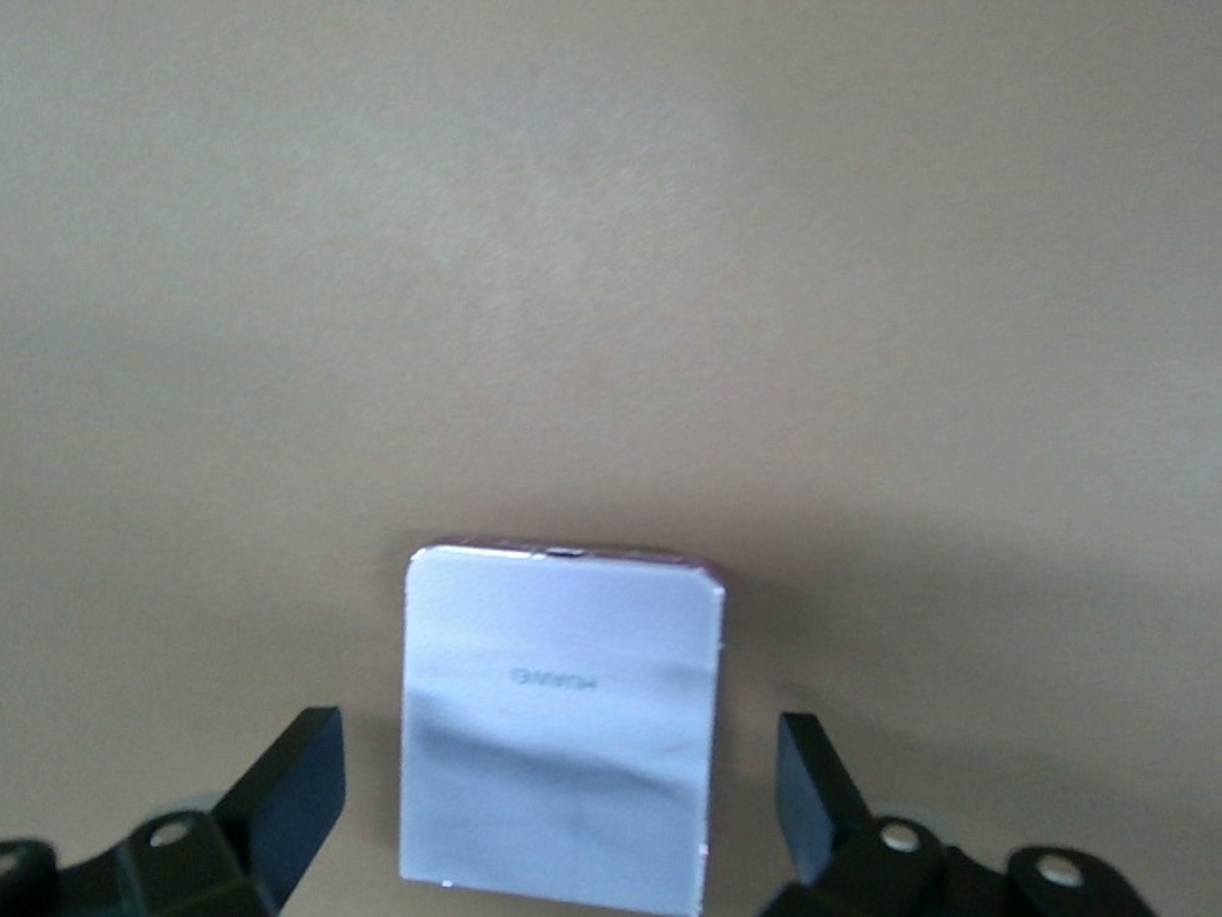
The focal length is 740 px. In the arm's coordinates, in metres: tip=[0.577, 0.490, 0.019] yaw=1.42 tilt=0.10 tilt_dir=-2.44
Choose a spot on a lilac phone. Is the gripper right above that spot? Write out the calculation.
Lilac phone: at (562, 717)
Spot straight below the gripper: (571, 717)
Error right in the image ≈ -0.002 m
Error up in the image ≈ 0.000 m
Image right, in the arm's axes = (cos(yaw), sin(yaw)) = (cos(1.42), sin(1.42)) = (0.150, 0.989)
Image up, in the arm's axes = (-sin(yaw), cos(yaw)) = (-0.989, 0.150)
Move = error right * image right + error up * image up = -0.002 * (0.150, 0.989) + 0.000 * (-0.989, 0.150) = (0.000, -0.002) m
New position = tip + move = (0.577, 0.490) + (0.000, -0.002) = (0.577, 0.488) m
Length of the move = sqrt(0.000^2 + (-0.002)^2) = 0.002 m
Lined up (within 0.02 m)? 0.002 < 0.02, so yes
